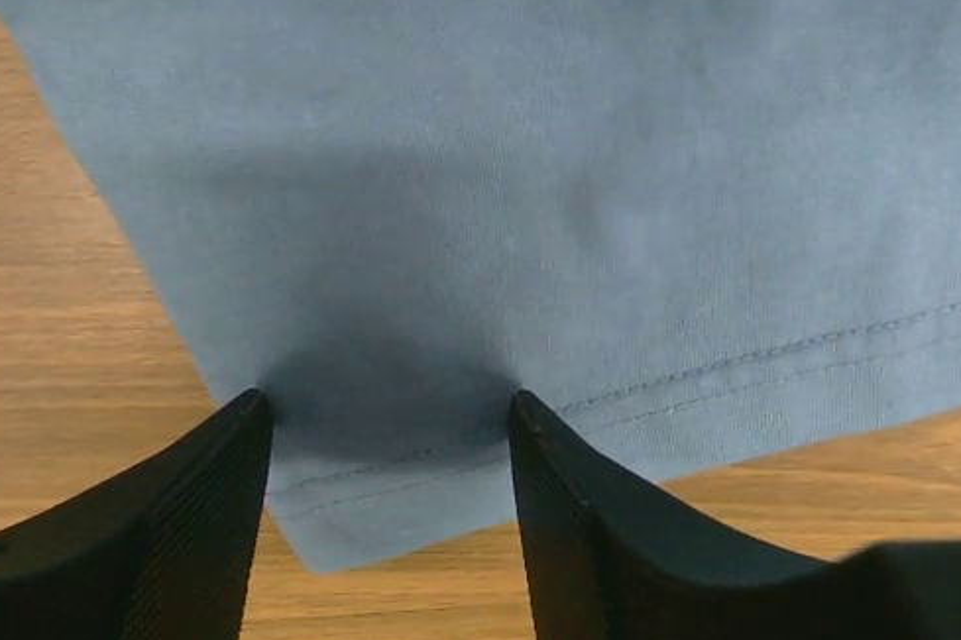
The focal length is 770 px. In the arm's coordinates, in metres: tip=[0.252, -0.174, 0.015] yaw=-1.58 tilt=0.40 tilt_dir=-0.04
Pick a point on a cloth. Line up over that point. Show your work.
Cloth: at (645, 128)
Going straight down, the gripper lands at: (385, 401)
Gap right in the picture ≈ 0.044 m
Gap up in the picture ≈ 0.054 m
Picture right, in the arm's axes = (cos(yaw), sin(yaw)) = (cos(-1.58), sin(-1.58)) = (-0.009, -1.000)
Picture up, in the arm's axes = (-sin(yaw), cos(yaw)) = (1.000, -0.009)
Move = gap right * picture right + gap up * picture up = 0.044 * (-0.009, -1.000) + 0.054 * (1.000, -0.009) = (0.054, -0.044) m
Target = tip + move = (0.252, -0.174) + (0.054, -0.044) = (0.306, -0.218) m
Distance to move = sqrt(0.054^2 + (-0.044)^2) = 0.070 m
Already lined up (within 0.02 m)? 0.070 >= 0.02, so no
